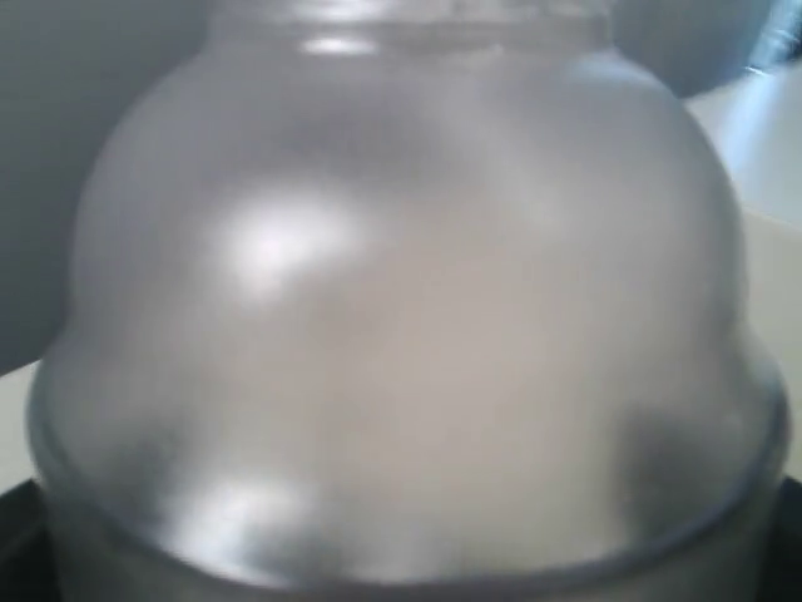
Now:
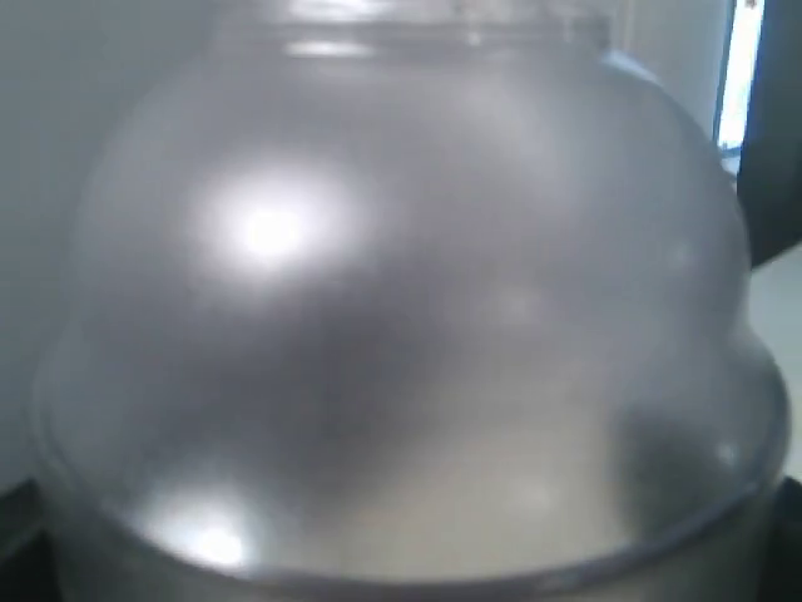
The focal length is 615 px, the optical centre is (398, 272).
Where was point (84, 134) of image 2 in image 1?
out of view
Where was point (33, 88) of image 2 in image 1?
out of view
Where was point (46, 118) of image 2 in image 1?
out of view
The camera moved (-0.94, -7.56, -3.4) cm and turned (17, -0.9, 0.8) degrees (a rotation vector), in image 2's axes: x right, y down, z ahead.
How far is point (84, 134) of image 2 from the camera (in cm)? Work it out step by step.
Match in image 1: out of view, so can't triangulate
Depth by eye ≈ 70.8 cm
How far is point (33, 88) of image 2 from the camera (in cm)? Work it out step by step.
Match in image 1: out of view, so can't triangulate
Depth by eye ≈ 66.7 cm
